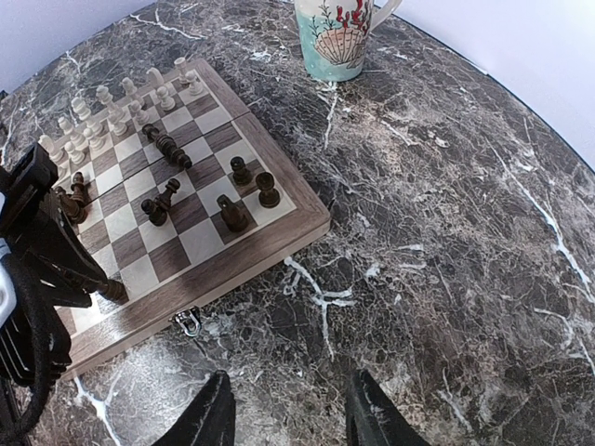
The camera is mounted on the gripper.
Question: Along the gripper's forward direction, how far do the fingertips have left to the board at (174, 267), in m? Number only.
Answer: 0.140

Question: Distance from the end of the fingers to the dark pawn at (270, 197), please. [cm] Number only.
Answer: 17.1

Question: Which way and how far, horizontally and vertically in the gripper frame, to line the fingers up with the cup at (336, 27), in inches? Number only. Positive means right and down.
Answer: 1.8, -5.8

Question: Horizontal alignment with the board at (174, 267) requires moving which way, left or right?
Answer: left

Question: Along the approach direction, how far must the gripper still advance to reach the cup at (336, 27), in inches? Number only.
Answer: 11.0

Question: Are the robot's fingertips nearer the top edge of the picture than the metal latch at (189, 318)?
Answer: no

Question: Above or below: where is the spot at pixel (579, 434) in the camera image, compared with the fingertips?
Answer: below

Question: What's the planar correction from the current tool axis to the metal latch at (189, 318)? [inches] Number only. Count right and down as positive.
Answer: -3.2, 3.3

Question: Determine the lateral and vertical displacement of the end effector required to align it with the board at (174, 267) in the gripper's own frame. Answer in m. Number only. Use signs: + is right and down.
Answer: -0.092, 0.048

